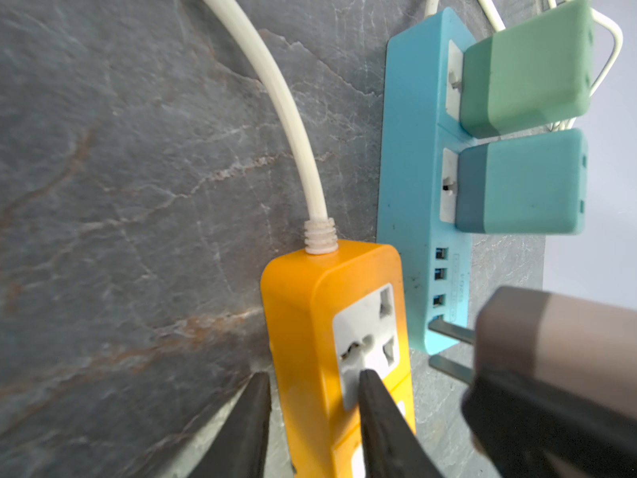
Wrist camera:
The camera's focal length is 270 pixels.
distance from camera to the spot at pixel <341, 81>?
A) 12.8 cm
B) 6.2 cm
A
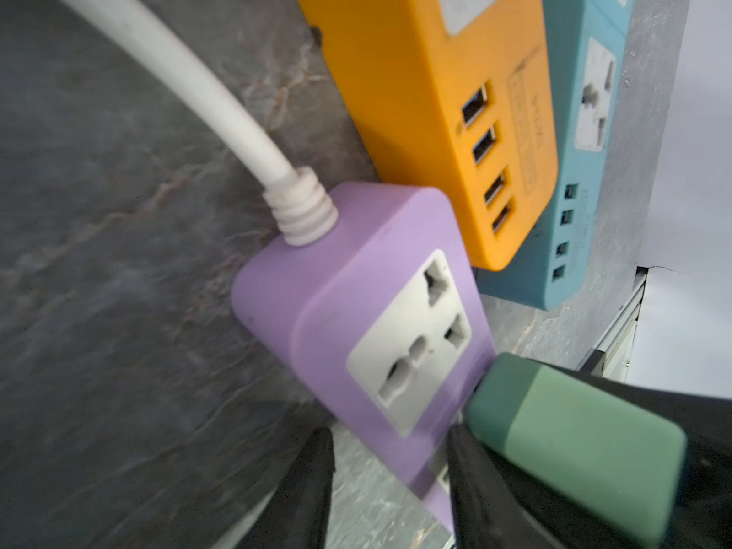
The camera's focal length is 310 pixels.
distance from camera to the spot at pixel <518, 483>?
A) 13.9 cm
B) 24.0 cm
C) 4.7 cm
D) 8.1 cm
D
